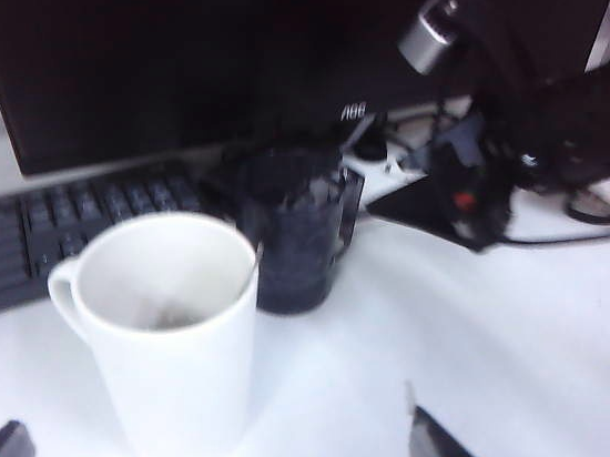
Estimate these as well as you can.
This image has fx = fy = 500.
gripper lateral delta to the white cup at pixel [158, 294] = 52 mm left
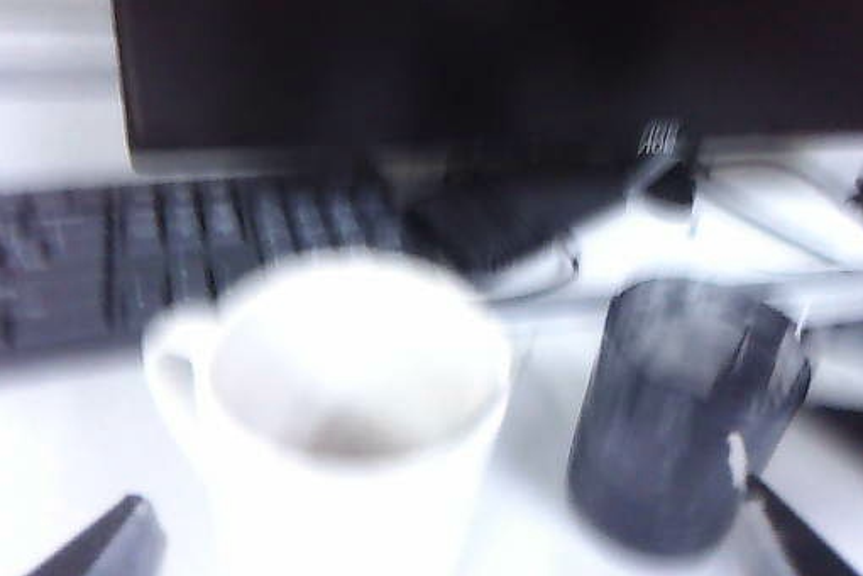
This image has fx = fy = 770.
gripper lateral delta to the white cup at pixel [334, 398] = 54 mm left
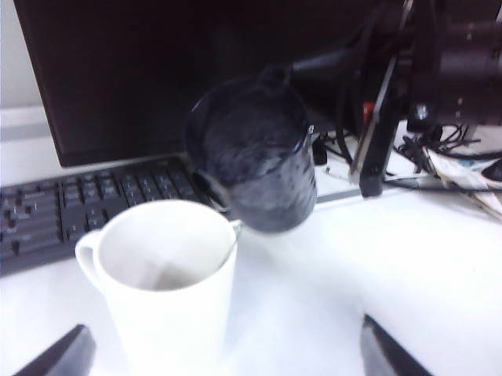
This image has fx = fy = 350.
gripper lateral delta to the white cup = 65 mm left
